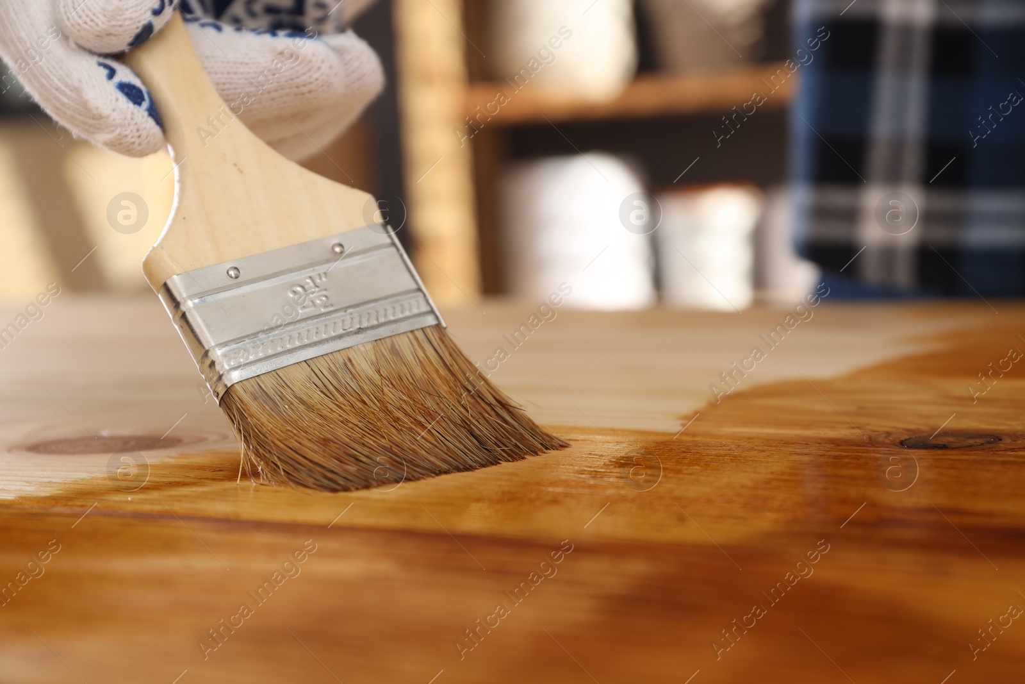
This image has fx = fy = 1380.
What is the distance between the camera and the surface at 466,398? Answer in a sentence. The camera sees the surface at 466,398 at a depth of 34.8 centimeters.
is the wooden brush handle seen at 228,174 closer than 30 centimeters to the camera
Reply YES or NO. NO.
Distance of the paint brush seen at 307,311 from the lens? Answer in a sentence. From where the picture was taken, the paint brush seen at 307,311 is about 34.5 centimeters away.
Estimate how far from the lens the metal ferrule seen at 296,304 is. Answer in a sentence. The distance between the lens and the metal ferrule seen at 296,304 is 34.3 centimeters.
